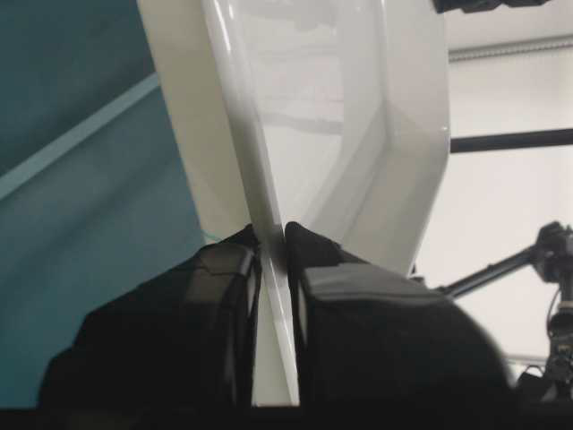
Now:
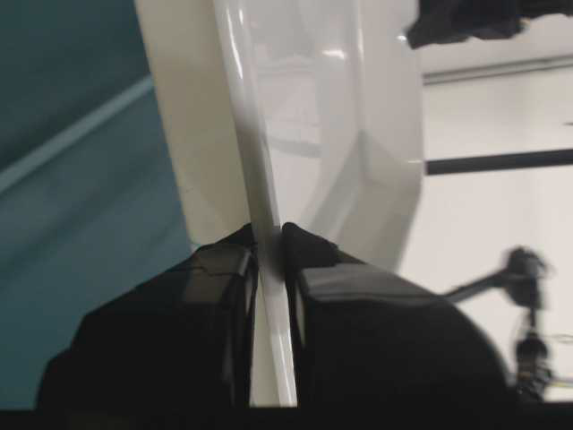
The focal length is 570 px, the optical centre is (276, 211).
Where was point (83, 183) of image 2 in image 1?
[134, 154]
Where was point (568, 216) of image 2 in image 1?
out of view
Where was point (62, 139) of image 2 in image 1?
[113, 107]
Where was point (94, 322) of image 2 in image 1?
on the gripper
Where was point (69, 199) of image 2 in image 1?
[120, 170]
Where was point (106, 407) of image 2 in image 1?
on the gripper
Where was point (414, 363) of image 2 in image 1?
on the gripper
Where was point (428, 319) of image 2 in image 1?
on the gripper
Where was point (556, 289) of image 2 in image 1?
out of view
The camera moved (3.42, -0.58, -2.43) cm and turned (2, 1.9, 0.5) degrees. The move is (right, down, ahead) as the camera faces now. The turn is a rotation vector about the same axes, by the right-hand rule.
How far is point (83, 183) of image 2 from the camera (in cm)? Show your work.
Match in image 1: (134, 154)
Lens distortion: small
With the camera's turn undone = (134, 154) rotated by (-2, -1.9, -0.5) degrees = (114, 175)
Parallax in x = 114 - 83 = 31 px
Pixels from centre = 114 - 276 = -162 px
Depth = (focal length * move right - pixels from centre * move ahead) / parallax = (570 * 3.42 - (-162) * (-2.43)) / 31 = (1949.4 - 393.66) / 31 = 1555.74 / 31 = 50.2 cm
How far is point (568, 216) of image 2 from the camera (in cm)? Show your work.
Match in image 1: out of view, so can't triangulate
Depth by eye ~ 151.2 cm
